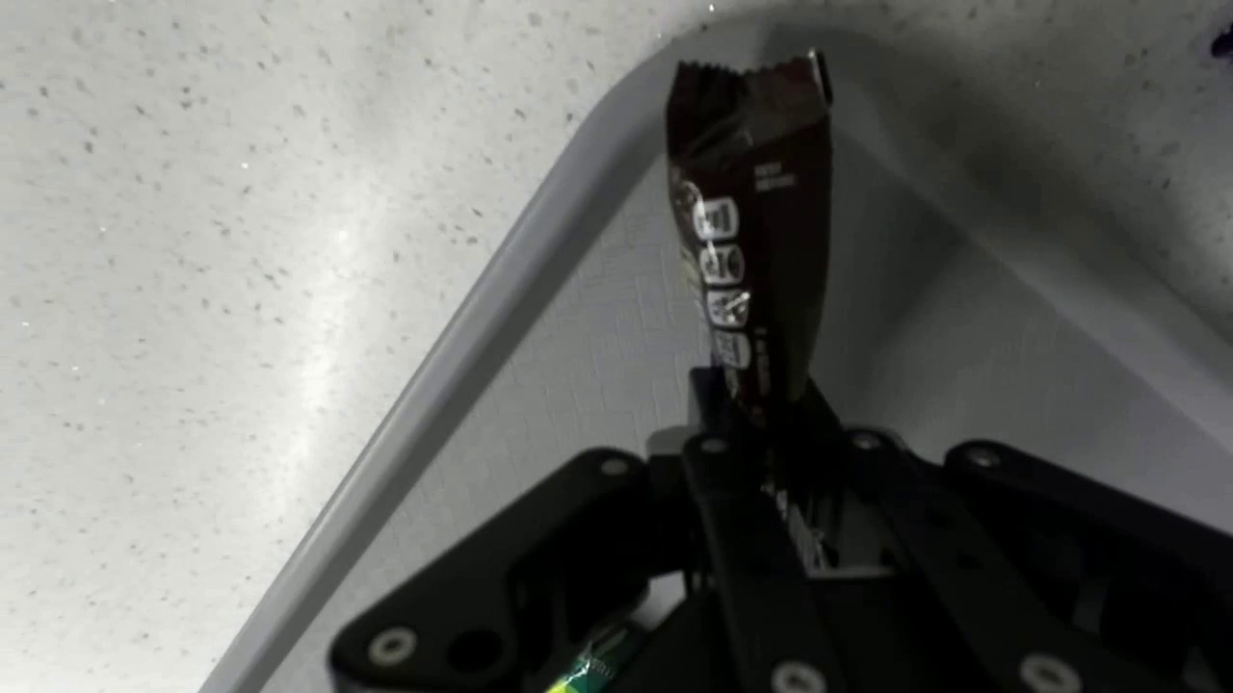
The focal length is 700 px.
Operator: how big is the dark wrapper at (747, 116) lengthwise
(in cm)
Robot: 6.7cm.
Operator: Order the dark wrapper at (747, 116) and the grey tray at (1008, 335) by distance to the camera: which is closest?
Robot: The dark wrapper.
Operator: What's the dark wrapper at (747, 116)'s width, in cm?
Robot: 2.7cm.
